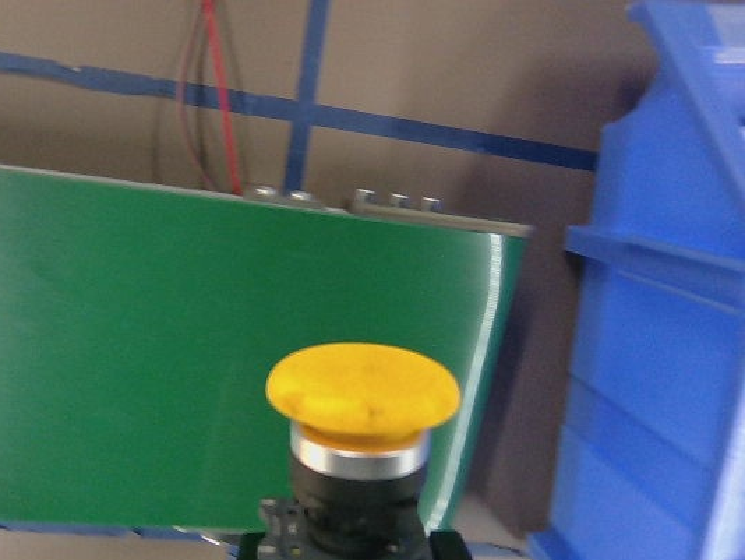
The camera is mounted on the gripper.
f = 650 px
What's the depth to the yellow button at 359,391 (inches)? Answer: 5.5in, roughly.
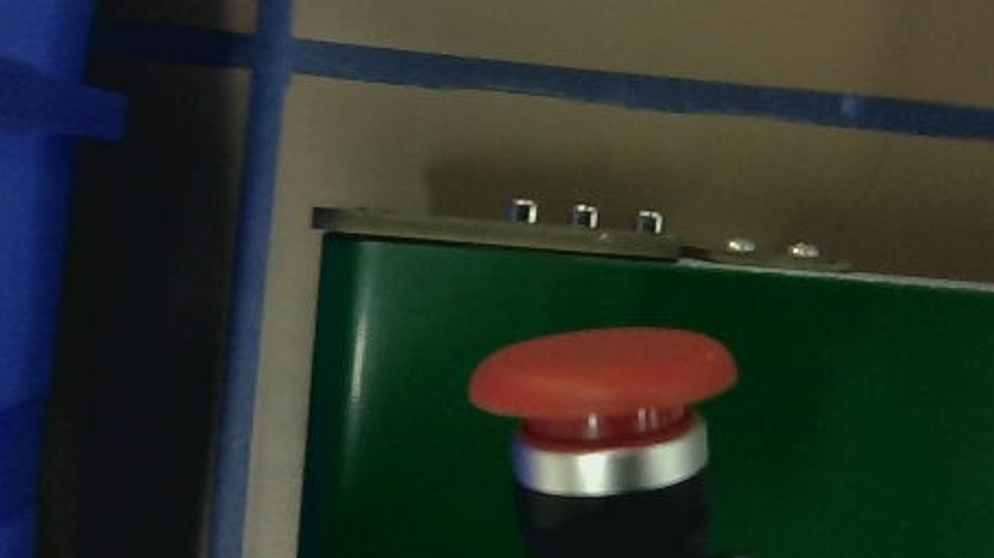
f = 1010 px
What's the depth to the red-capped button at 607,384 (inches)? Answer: 5.7in, roughly.
